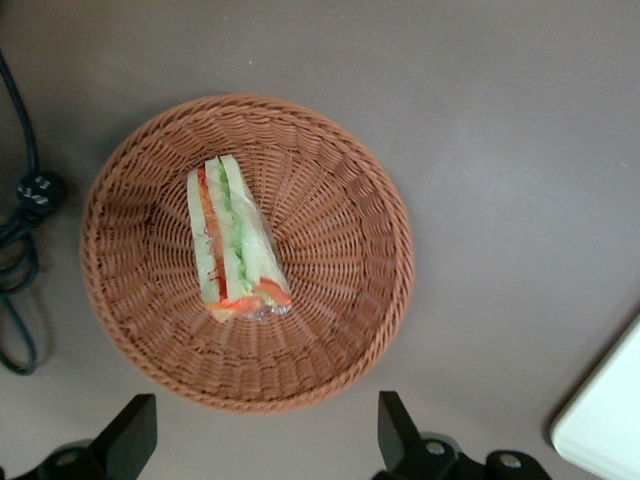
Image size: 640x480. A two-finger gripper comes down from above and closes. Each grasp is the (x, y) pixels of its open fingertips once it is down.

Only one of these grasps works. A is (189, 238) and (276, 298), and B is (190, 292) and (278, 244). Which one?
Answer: B

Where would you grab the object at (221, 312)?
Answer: [[193, 290], [275, 245]]

